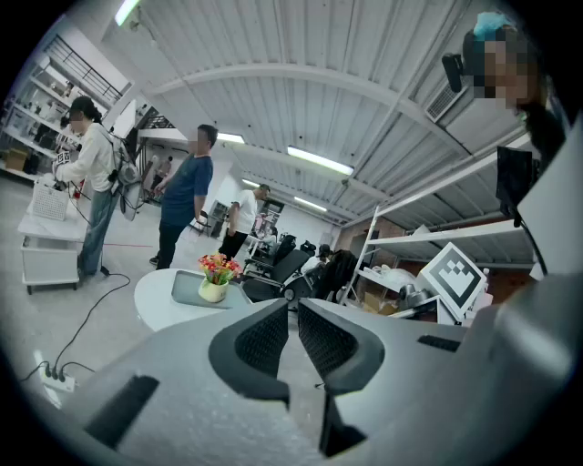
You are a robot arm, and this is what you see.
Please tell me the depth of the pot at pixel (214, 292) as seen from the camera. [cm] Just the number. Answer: 46.7
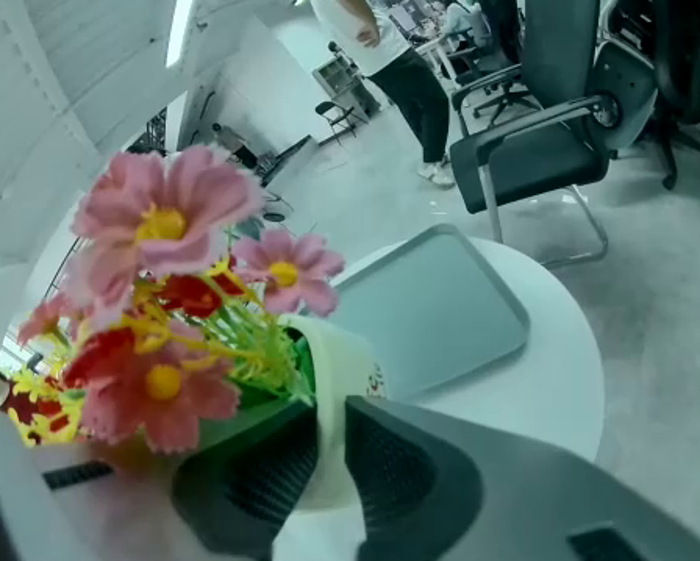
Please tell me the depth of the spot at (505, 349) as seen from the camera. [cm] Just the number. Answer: 22.7
